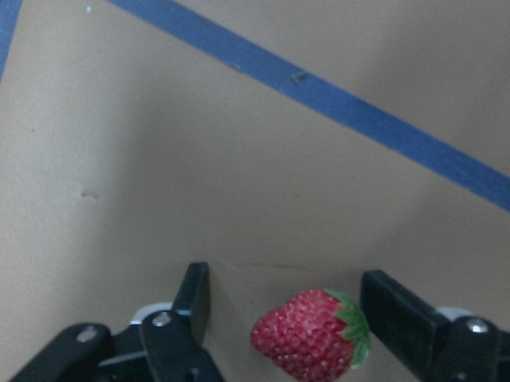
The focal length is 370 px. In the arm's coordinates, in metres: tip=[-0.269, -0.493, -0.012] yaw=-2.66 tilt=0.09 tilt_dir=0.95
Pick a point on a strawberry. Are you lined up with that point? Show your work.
Strawberry: at (314, 336)
Going straight down, the gripper lands at: (288, 280)
Offset right in the picture ≈ 0.010 m
Offset up in the picture ≈ 0.000 m
Picture right, in the arm's axes = (cos(yaw), sin(yaw)) = (cos(-2.66), sin(-2.66)) = (-0.886, -0.463)
Picture up, in the arm's axes = (-sin(yaw), cos(yaw)) = (0.463, -0.886)
Move = offset right × picture right + offset up × picture up = 0.010 × (-0.886, -0.463) + 0.000 × (0.463, -0.886) = (-0.009, -0.005) m
Target = tip + move = (-0.269, -0.493) + (-0.009, -0.005) = (-0.278, -0.498) m
Length of the move = √((-0.009)² + (-0.005)²) = 0.010 m
Lined up (within 0.02 m)? 0.010 < 0.02, so yes
